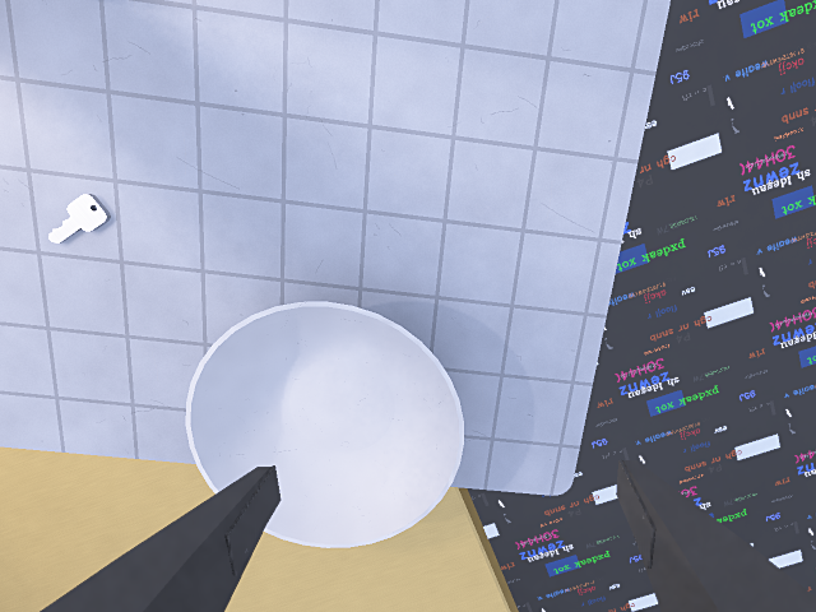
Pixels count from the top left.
The approach depth from the fingertips to the bowl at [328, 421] is about 17.5 centimetres.
The in-plane displacement between the gripper axis and the key amounts to 23.6 centimetres left and 5.9 centimetres up.
You point straight at the surface at [504, 98] after moving 2.5 centimetres right and 12.9 centimetres up.
Measured from the fingertips, the surface at [92, 376] is 31.5 centimetres away.
The Euclidean distance from the gripper fingertips to the surface at [72, 78] is 32.2 centimetres.
